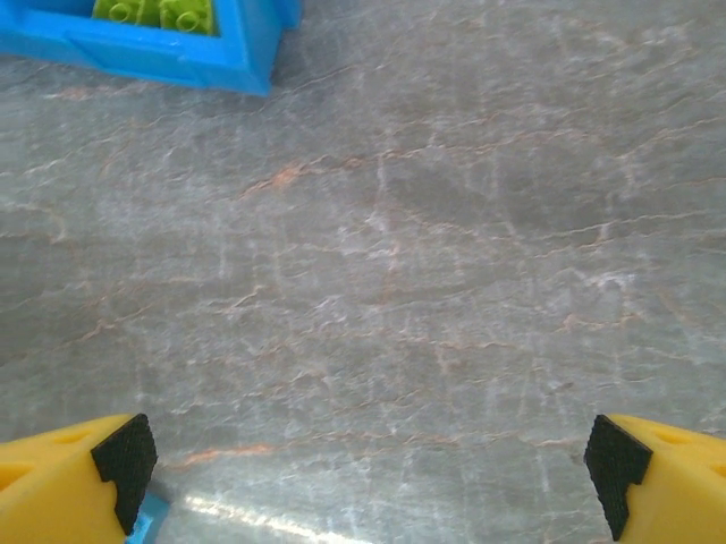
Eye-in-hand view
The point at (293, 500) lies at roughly 259 mm from the camera.
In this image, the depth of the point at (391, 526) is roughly 251 mm.
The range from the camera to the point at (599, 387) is 250 mm.
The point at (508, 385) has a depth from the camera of 255 mm.
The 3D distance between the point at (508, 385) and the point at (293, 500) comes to 143 mm.
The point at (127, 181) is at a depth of 294 mm.
